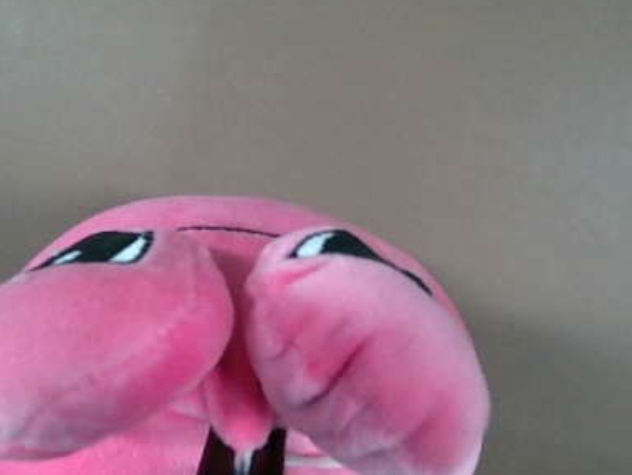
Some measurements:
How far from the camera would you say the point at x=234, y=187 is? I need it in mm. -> ~294 millimeters.
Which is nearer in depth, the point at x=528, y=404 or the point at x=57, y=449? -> The point at x=57, y=449.
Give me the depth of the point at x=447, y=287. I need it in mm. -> ~302 millimeters.
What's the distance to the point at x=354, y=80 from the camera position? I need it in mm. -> ~290 millimeters.
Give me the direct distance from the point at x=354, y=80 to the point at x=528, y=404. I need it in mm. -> ~174 millimeters.
